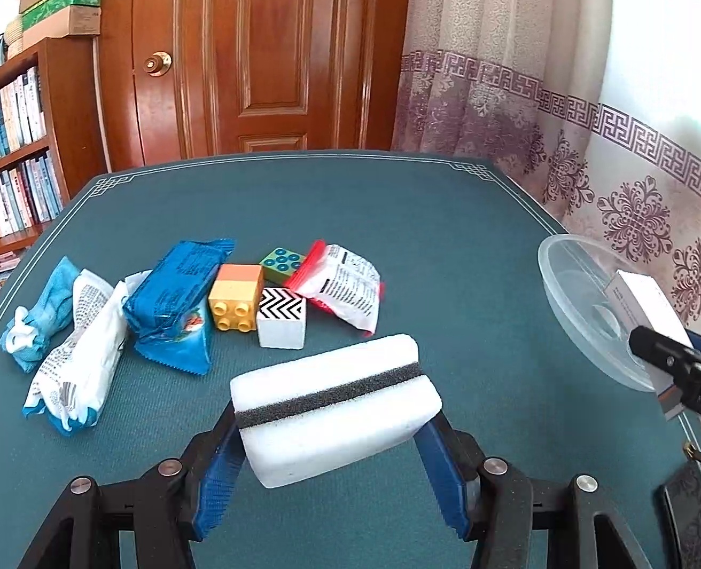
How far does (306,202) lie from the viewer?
1.269ft

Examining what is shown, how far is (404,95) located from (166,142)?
0.642 meters

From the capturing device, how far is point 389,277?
29.2 cm

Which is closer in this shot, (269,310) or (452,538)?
(452,538)

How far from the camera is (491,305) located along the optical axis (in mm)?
278

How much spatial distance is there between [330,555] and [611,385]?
0.264 m

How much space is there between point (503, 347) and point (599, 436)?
11.2 centimetres

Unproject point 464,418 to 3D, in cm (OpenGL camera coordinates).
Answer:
(7.4, -8.4, -19.0)

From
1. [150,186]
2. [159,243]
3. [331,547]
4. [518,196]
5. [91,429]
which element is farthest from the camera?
[518,196]

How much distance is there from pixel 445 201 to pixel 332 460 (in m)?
0.405

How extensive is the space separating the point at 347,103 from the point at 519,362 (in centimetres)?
83.1

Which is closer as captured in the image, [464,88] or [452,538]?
[452,538]

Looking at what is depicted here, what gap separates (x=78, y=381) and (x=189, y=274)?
0.105 meters

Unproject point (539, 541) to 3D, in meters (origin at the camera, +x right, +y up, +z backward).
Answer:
(0.115, -0.145, -0.123)

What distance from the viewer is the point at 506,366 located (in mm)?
225

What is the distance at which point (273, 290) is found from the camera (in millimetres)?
222

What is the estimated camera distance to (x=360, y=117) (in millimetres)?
851

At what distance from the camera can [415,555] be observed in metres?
0.123

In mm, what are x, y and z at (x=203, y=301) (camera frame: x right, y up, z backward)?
(-103, -11, -215)

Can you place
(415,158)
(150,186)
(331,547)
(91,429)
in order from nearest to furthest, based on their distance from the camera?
(331,547), (91,429), (150,186), (415,158)

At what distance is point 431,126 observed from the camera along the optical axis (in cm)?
54.8

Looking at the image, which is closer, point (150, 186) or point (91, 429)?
point (91, 429)

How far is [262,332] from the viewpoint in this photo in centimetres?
21.0
